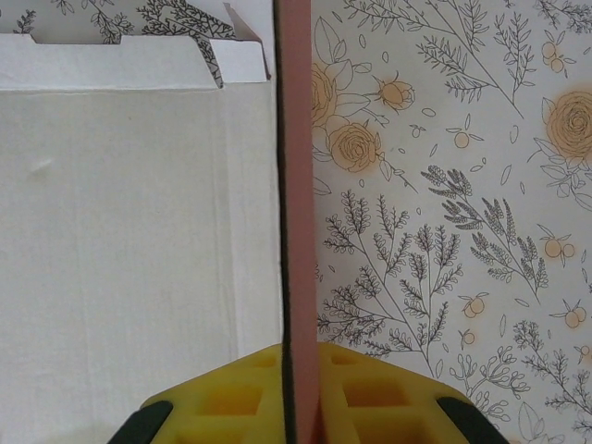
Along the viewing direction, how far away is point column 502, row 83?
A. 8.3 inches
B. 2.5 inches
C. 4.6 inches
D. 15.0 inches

A

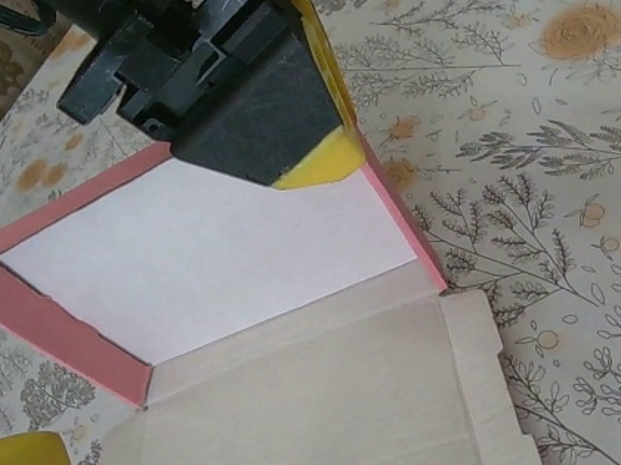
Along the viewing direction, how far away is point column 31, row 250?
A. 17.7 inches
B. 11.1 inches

B

